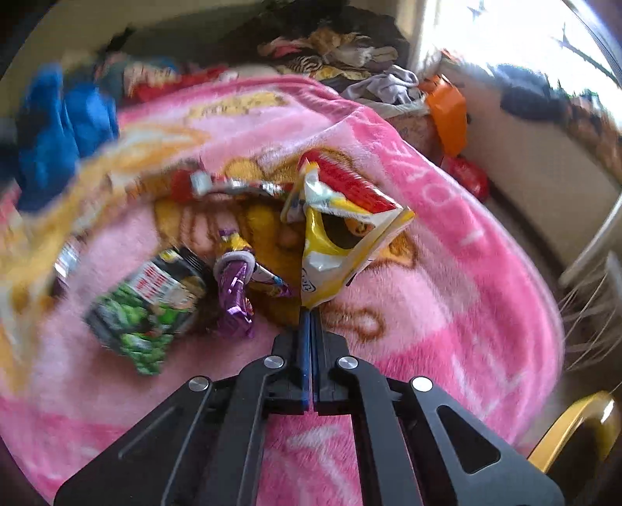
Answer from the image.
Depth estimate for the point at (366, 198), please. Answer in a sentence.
The camera is 13.4 cm from the point at (366, 198).
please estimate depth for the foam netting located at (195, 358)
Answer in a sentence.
I can't spot any foam netting.
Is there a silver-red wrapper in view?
yes
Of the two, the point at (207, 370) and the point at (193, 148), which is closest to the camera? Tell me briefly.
Closer: the point at (207, 370)
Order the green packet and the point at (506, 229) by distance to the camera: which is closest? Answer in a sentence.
The green packet is closest.
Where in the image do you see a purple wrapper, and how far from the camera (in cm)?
(233, 299), 9.7 cm
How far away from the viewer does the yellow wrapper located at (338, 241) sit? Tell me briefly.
Roughly 12.2 cm from the viewpoint.
